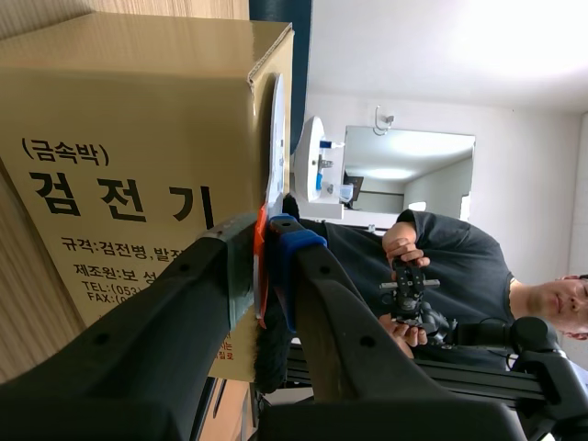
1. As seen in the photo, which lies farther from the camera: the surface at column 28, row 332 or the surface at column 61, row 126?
surface at column 28, row 332
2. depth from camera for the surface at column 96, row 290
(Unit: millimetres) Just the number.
177
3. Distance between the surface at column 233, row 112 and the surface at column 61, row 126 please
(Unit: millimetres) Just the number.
63
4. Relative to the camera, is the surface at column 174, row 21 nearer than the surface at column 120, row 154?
No
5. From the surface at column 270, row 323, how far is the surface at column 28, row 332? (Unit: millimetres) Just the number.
112
